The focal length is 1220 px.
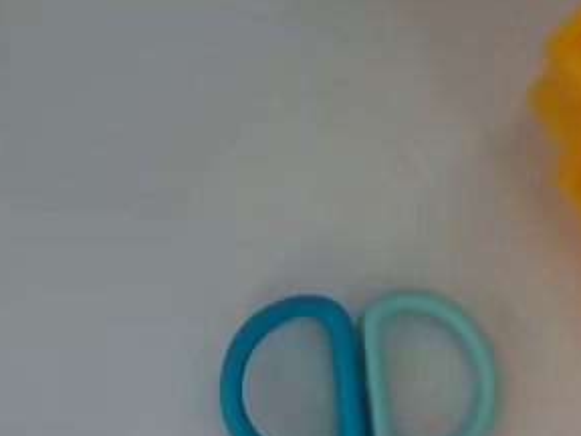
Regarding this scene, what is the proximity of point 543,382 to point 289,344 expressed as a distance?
1.93 inches

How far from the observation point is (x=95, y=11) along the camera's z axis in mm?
245

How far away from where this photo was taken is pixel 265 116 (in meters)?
0.24

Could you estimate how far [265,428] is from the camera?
23.1cm

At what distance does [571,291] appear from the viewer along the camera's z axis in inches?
9.50

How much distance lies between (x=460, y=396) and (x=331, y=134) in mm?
57

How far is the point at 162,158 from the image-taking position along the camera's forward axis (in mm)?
240

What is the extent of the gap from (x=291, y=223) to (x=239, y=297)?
1.8 centimetres

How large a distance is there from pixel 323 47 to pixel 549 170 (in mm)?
52

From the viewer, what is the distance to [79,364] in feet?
0.75

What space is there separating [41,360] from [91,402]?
0.041 feet

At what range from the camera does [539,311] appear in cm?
24.0

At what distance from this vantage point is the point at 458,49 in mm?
250

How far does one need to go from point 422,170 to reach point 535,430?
0.05 m

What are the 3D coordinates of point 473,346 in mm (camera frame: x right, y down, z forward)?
(35, 24, 235)

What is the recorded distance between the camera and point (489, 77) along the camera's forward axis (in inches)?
9.82

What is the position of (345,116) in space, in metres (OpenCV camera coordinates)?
(0.011, -0.020, 0.245)

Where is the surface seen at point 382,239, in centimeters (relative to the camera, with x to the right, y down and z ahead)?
(1.8, 0.4, 24.0)
